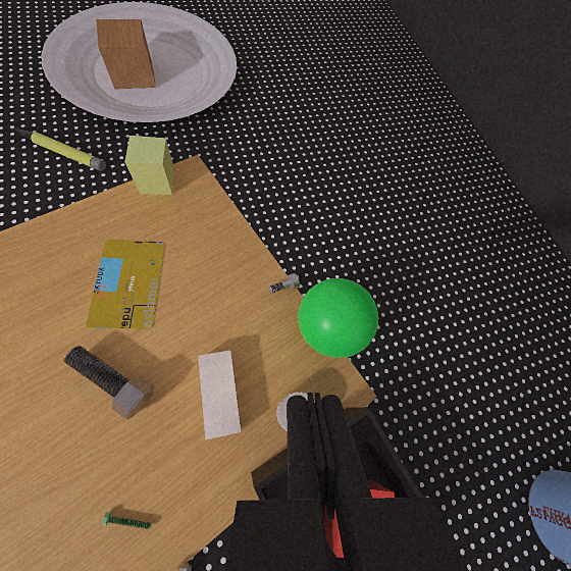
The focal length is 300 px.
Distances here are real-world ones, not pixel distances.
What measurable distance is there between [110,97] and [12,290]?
9.55 inches

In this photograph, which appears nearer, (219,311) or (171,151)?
(219,311)

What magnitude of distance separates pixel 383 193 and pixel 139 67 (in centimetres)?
31.6

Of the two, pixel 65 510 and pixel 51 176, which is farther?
pixel 51 176

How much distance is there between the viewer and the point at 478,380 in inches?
11.26

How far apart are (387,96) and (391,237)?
237 millimetres

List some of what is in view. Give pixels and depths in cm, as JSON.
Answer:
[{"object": "card", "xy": [126, 284], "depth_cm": 27.1}, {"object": "bolt", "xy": [111, 381], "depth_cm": 22.3}, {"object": "marker", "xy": [64, 150], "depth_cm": 30.5}, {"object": "block", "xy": [218, 395], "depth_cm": 23.2}, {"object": "ball", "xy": [338, 317], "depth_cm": 22.1}]

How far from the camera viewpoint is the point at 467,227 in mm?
356

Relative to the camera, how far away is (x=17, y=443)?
0.22m

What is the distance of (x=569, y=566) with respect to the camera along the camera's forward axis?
238 mm

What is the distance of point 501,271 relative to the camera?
13.34 inches

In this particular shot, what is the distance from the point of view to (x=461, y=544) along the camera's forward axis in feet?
0.77

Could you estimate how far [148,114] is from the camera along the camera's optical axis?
1.095ft

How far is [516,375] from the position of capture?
0.963ft

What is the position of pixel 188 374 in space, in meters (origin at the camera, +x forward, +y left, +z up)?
(0.251, 0.082, -0.075)

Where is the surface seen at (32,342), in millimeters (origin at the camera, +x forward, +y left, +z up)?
(243, 207, -46)

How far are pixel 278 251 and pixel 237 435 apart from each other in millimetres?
173

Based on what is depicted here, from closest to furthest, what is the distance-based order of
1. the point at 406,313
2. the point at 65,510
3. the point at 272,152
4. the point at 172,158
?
1. the point at 65,510
2. the point at 406,313
3. the point at 172,158
4. the point at 272,152
